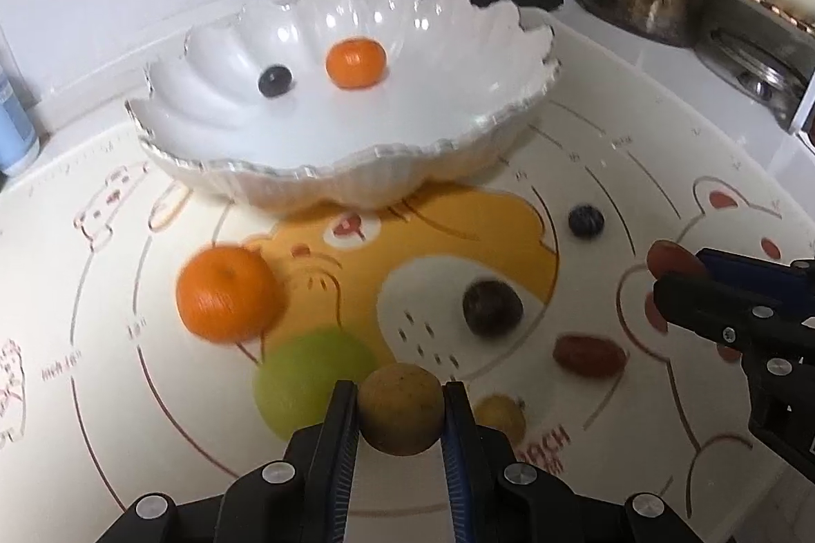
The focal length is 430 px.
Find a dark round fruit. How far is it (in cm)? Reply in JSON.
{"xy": [492, 308], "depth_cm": 17.6}
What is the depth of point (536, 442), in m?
0.161
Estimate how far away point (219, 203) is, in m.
0.250
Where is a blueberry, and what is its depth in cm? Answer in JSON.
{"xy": [585, 222], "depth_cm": 21.4}
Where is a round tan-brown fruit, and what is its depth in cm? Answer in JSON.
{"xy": [402, 410], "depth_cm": 10.4}
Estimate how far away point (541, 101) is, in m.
0.199
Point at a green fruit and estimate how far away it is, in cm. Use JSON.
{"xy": [307, 377], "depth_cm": 13.8}
